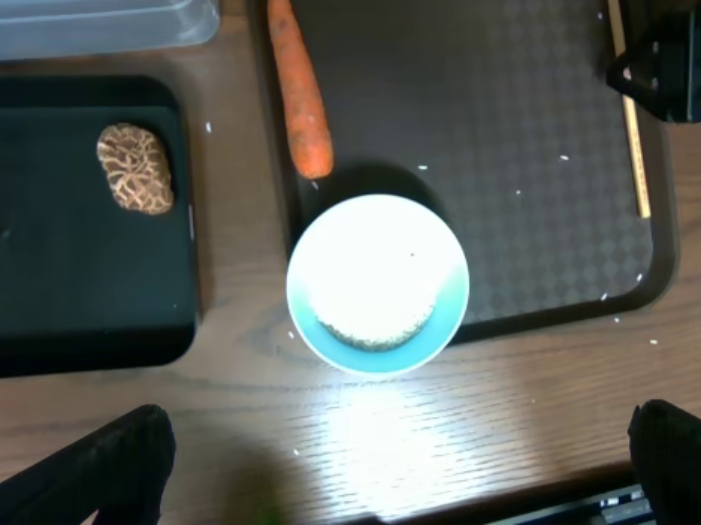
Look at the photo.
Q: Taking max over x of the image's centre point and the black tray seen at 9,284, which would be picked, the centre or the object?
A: the centre
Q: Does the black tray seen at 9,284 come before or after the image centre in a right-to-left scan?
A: after
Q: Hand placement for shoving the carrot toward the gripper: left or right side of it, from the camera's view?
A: left
